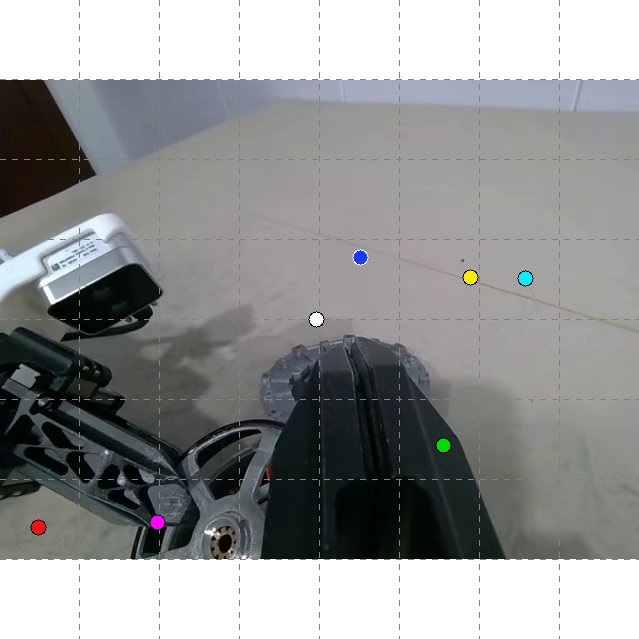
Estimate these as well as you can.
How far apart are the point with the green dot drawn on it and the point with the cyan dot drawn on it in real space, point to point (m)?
0.241 m.

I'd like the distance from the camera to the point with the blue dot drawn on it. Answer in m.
0.324 m.

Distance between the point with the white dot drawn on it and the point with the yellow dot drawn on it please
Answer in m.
0.114 m.

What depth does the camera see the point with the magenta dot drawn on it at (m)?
0.129 m.

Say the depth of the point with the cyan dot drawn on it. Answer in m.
0.266 m.

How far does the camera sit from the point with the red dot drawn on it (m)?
0.190 m.

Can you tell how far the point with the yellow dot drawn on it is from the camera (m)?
0.278 m.

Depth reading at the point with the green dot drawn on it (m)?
0.064 m.

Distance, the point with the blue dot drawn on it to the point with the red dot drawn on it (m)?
0.269 m.

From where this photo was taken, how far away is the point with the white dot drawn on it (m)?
0.276 m.

